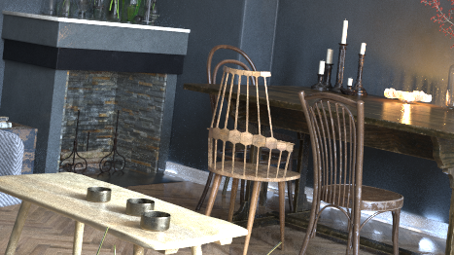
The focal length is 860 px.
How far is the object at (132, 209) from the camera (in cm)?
220.3
